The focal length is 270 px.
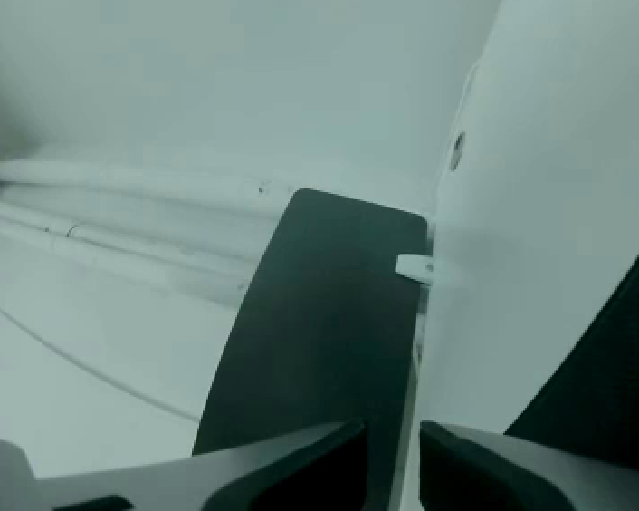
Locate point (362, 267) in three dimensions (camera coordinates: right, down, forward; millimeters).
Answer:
(71, 19, 450)

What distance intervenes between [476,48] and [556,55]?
352 mm

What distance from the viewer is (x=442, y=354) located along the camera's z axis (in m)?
0.286

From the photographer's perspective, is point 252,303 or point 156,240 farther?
point 156,240

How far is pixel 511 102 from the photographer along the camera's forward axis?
237mm

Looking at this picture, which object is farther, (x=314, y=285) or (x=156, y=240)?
(x=156, y=240)

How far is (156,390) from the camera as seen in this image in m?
0.487

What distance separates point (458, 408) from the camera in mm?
198

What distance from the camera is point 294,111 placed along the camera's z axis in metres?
0.636

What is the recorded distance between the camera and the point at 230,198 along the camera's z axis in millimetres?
649

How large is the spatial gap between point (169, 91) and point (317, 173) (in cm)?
47.1

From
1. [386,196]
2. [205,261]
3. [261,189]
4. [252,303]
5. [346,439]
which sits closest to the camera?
[346,439]

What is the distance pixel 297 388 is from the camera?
0.351 meters

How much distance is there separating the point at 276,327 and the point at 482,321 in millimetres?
287

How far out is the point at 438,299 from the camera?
0.359m

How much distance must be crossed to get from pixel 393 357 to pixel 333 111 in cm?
54.0

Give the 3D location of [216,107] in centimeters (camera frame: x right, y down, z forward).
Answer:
(-27.6, -37.7, 68.6)

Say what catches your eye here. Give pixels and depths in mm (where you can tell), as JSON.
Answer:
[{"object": "wall", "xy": [82, 212]}, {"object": "mat", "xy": [324, 328], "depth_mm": 395}]
